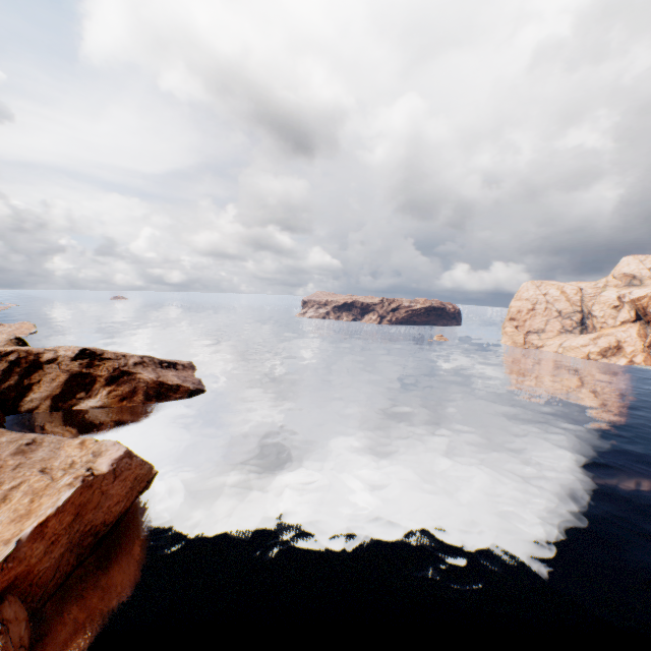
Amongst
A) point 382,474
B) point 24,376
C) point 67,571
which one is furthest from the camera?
point 24,376

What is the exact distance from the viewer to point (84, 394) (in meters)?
56.1

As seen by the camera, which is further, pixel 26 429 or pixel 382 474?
pixel 26 429

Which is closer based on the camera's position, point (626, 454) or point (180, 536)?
point (180, 536)

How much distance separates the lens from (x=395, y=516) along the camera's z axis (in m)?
33.1

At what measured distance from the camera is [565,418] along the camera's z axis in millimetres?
60625

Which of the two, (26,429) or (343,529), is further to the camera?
(26,429)

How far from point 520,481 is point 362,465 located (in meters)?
19.3

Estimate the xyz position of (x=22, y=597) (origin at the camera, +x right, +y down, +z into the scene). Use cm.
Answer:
(-1935, 1740, 2081)

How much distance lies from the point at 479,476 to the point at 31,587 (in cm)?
4329

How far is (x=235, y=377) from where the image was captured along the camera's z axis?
75.8 m

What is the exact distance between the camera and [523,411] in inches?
2489

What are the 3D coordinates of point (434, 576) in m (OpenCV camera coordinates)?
(8.90, 20.41, 26.50)

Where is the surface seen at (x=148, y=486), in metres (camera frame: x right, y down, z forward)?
(-17.60, 15.99, 32.28)

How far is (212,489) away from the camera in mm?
35969

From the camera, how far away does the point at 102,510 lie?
1052 inches

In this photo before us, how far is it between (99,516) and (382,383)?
59195mm

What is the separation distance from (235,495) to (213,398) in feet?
99.4

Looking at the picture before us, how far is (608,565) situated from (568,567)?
3.89m

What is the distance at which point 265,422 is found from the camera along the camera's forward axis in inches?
2093

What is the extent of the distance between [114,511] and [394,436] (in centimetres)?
3644

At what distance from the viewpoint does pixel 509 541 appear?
30.5m

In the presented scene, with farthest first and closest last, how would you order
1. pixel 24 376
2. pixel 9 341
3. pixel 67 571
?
pixel 9 341 → pixel 24 376 → pixel 67 571
